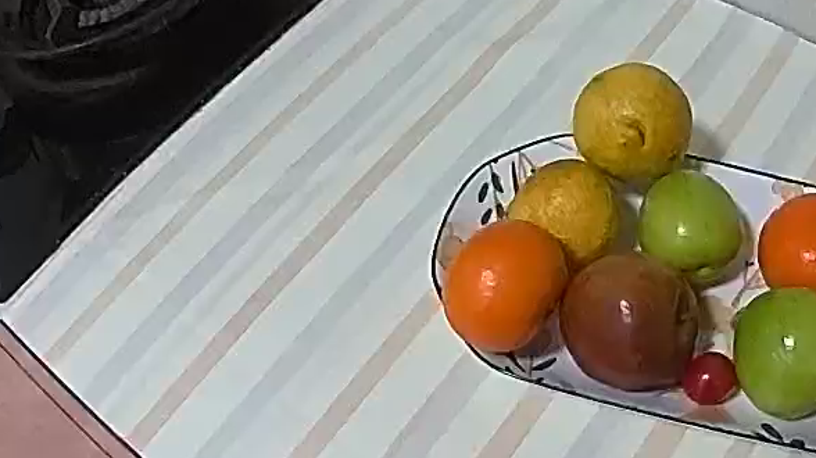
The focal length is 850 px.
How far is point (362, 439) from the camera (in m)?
0.419
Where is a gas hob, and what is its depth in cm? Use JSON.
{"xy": [71, 35], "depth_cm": 57.3}
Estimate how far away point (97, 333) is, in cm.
45.6
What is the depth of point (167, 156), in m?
0.529
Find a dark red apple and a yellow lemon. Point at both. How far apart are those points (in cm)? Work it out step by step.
Dark red apple: pixel (627, 321), depth ≈ 37.7 cm
Yellow lemon: pixel (630, 121), depth ≈ 42.1 cm
Offset across the image ≈ 9.7 cm
Depth offset = 42.1 - 37.7 = 4.4 cm
Straight-line distance = sqrt(offset across the image^2 + depth offset^2) = sqrt(9.7^2 + 4.4^2) = 10.7 cm
